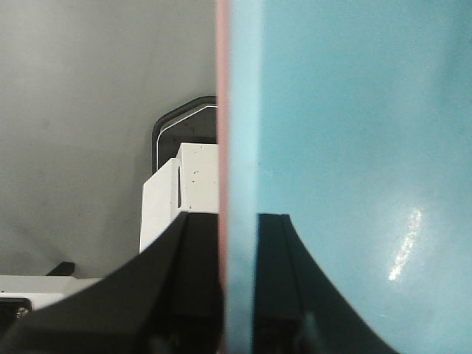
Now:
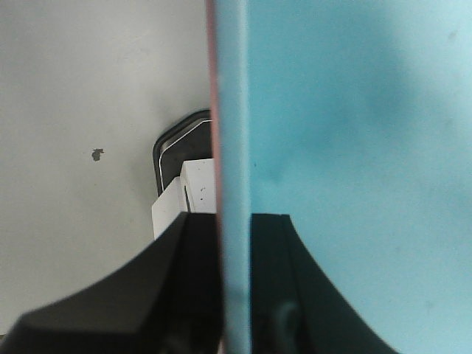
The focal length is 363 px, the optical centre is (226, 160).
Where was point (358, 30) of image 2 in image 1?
out of view
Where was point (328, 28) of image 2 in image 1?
out of view
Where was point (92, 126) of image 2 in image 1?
[94, 100]
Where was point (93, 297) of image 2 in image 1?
on the gripper
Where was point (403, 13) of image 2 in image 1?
out of view
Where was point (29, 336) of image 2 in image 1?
on the gripper
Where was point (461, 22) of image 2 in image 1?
out of view
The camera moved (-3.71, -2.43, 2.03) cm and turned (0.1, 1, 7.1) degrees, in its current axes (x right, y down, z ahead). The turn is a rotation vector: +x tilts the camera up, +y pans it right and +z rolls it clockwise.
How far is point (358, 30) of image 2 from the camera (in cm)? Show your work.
In image 1: out of view, so can't triangulate
Depth ≈ 15.8 cm
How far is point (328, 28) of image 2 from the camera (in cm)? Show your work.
In image 1: out of view, so can't triangulate
Depth ≈ 15.7 cm
